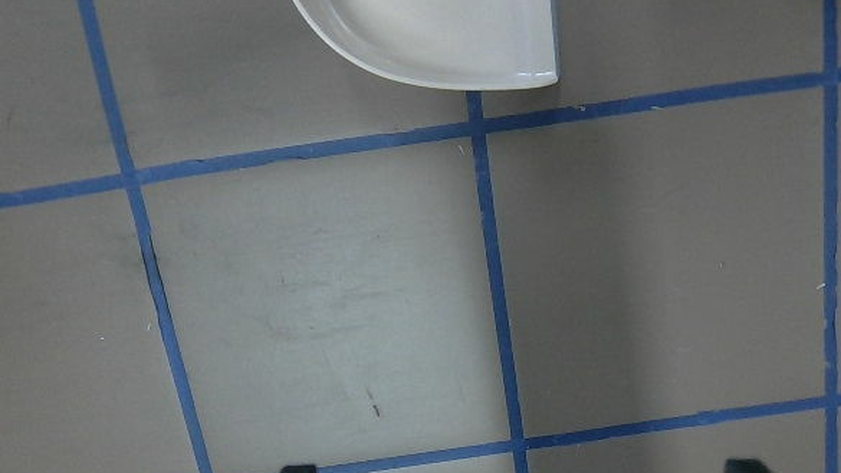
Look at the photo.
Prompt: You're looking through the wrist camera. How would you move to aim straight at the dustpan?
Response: Left: 42 mm, up: 159 mm.

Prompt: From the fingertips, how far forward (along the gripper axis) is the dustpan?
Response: 317 mm.

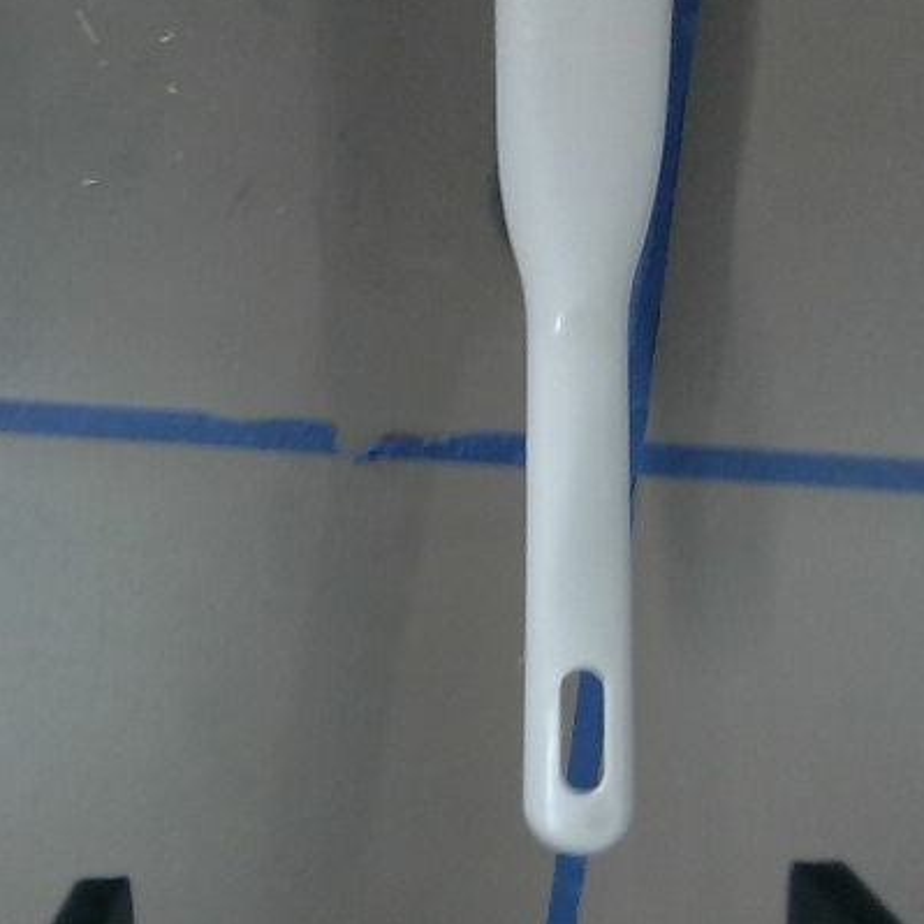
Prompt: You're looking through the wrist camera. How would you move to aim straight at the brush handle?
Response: Right: 32 mm, up: 157 mm.

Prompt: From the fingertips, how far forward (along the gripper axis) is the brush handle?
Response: 88 mm.

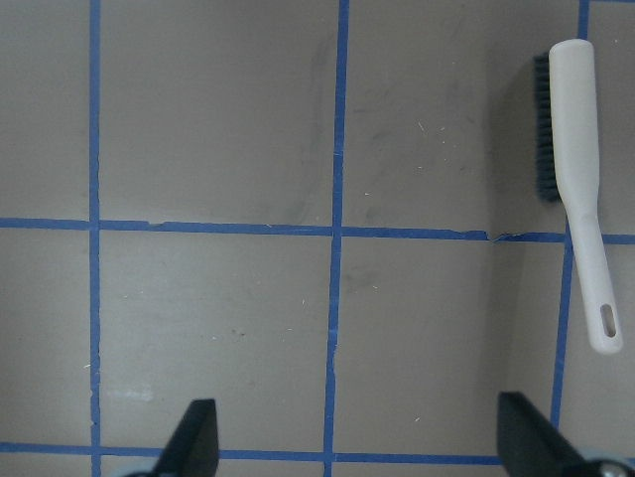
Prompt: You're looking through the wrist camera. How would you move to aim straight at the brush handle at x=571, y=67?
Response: Right: 207 mm, up: 183 mm.

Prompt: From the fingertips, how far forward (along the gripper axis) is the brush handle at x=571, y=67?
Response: 265 mm.

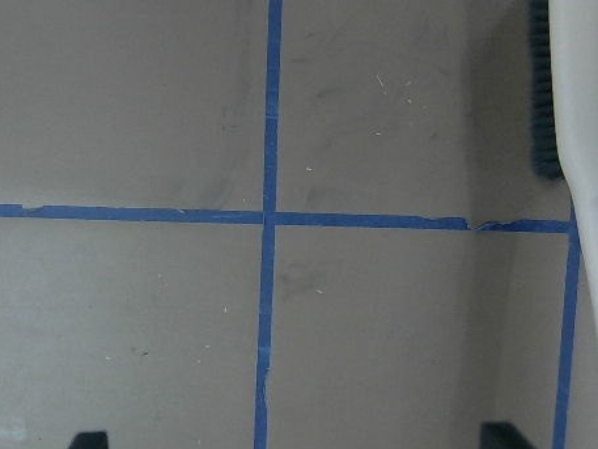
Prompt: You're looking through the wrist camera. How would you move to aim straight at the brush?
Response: Right: 207 mm, up: 95 mm.

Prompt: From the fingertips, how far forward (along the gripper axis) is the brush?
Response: 263 mm.

